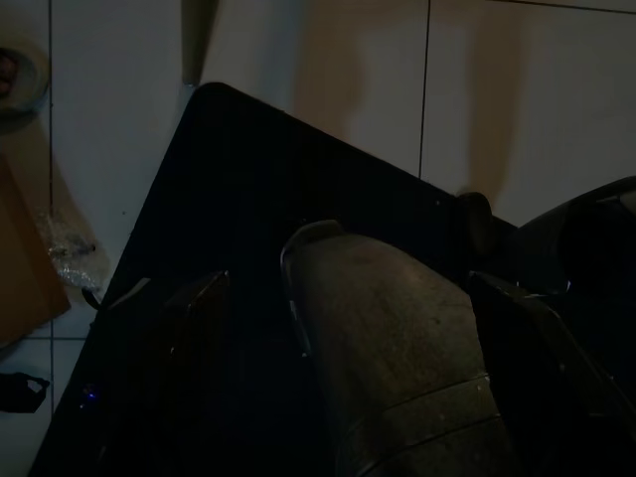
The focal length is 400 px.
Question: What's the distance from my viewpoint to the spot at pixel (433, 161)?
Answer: 0.650m.

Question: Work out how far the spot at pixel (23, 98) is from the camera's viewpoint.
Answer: 0.553m.

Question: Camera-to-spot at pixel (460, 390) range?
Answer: 0.103m.

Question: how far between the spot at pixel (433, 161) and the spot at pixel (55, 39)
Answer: 0.590m.

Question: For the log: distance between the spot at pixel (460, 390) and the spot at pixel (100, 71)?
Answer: 0.650m.

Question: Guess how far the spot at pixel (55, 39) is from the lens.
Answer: 0.554m.

